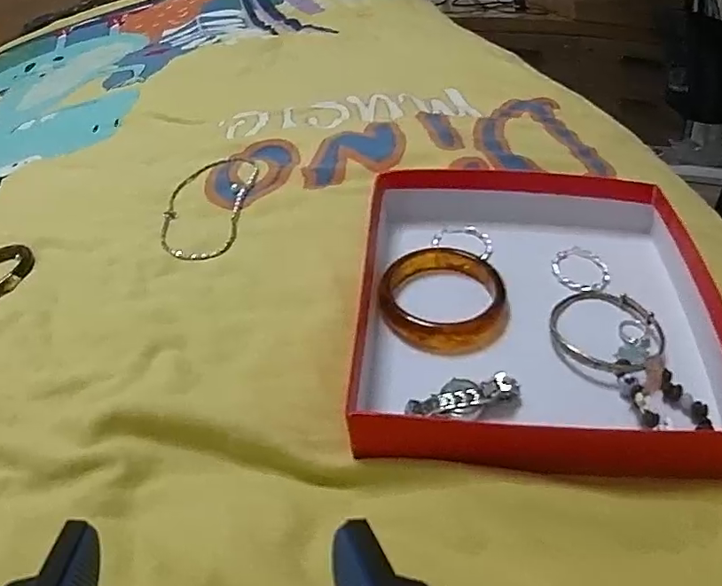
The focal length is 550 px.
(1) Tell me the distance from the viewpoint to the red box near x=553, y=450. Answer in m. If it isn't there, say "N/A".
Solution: 0.213 meters
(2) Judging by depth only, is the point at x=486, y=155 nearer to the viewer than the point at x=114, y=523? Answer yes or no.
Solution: no
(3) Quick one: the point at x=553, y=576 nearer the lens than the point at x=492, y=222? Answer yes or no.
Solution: yes
